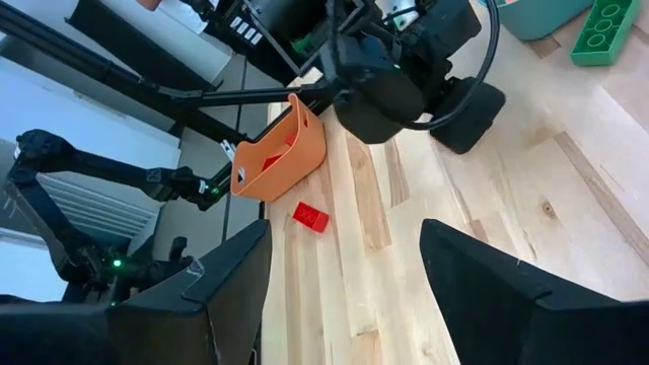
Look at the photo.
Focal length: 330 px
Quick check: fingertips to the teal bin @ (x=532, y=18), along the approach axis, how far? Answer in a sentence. The fingertips would draw even with the teal bin @ (x=532, y=18) after a forward move of 11.4 inches.
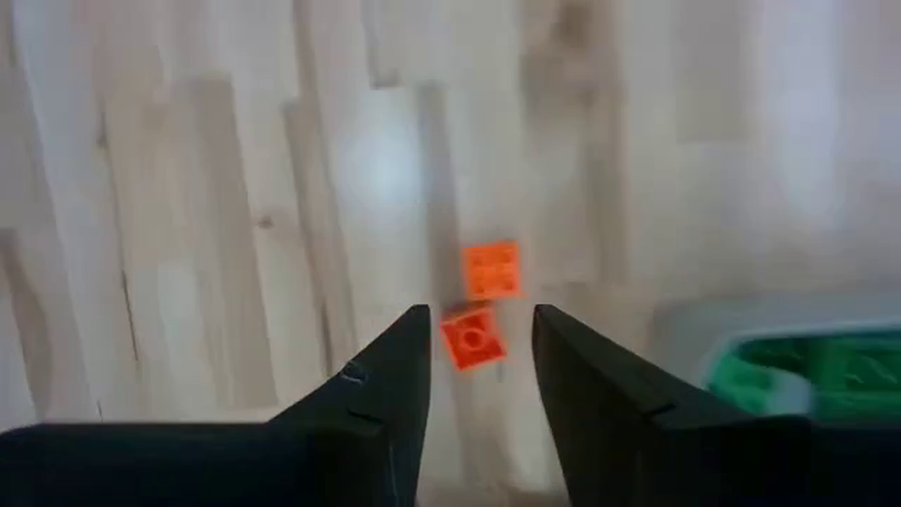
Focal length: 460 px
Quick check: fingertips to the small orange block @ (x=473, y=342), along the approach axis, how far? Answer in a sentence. The fingertips would draw even with the small orange block @ (x=473, y=342) after a forward move of 5.4 inches.
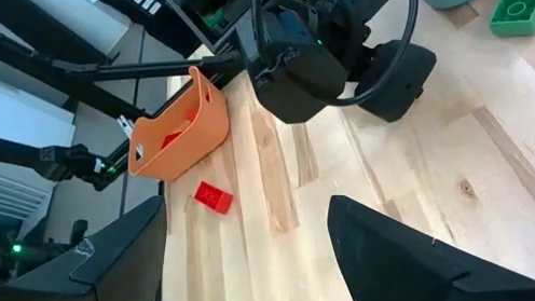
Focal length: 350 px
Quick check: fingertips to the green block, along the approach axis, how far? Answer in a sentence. The fingertips would draw even with the green block after a forward move of 9.1 inches.
